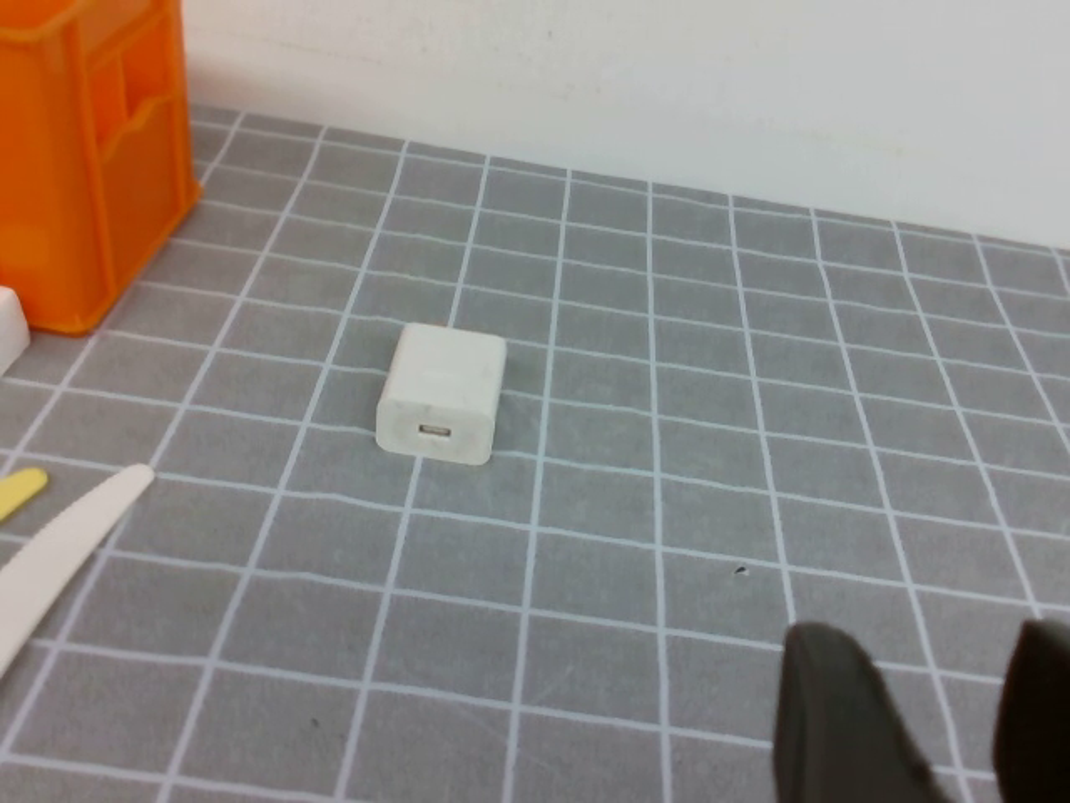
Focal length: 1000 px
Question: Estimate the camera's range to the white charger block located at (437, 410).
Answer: 388 millimeters

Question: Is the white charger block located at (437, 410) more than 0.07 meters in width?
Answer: nope

